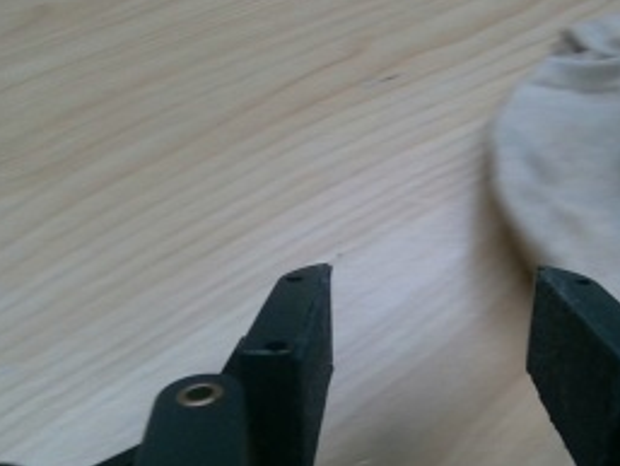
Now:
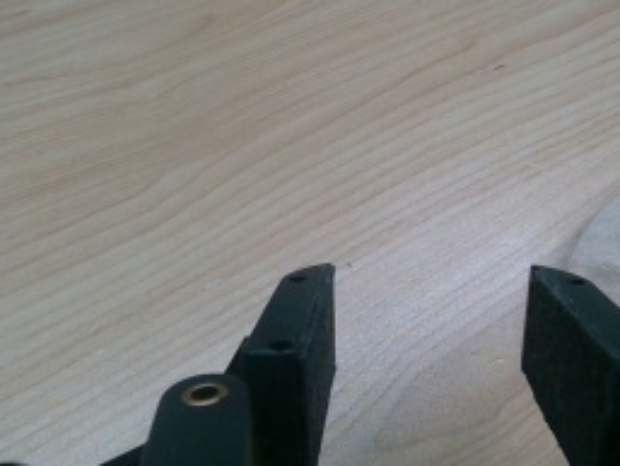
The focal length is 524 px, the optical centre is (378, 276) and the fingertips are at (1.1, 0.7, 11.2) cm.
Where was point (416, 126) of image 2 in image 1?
[288, 150]
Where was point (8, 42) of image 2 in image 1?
out of view
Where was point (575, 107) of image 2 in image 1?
[471, 130]
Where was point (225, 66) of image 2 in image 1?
[56, 72]
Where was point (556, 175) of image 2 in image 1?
[447, 211]
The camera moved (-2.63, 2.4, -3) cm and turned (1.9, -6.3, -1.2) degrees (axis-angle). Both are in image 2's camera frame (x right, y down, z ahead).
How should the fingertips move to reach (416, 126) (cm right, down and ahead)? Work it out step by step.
Same point in image 1: (288, 150)
Lens distortion: small
With the camera's turn undone = (288, 150) rotated by (-1.9, 6.3, 1.2) degrees = (349, 168)
Shift in x = 349 - 416 = -67 px
Pixels from centre = 349 - 378 = -29 px
Depth = (focal length * move right - pixels from centre * move ahead) / shift = (524 * (-2.63) - (-29) * (-3)) / (-67) = (-1378.12 - 87) / (-67) = -1465.12 / (-67) = 21.9 cm
Right of the camera = (x - centre x) * depth / focal length = (416 - 378) * 21.9 / 524 = 1.6 cm
Down from the camera = (y - centre y) * depth / focal length = (126 - 276) * 21.9 / 524 = -6.3 cm
From the fingertips = (right, down, depth) - fingertips = (1.6, -6.3, 21.9) - (1.1, 0.7, 11.2) = (0.5, -7.0, 10.7) cm
Would closing now pinch that exact spot? no
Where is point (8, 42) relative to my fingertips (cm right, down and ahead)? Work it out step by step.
Same point in image 1: out of view, so can't triangulate
Estimated depth ~ 24.7 cm
Right of the camera ~ -17.7 cm
Down from the camera ~ -11.2 cm
From the fingertips = (right, down, depth) - fingertips = (-17.7, -11.2, 24.7) - (1.1, 0.7, 11.2) = (-18.8, -11.9, 13.5) cm
Would closing now pinch that exact spot? no
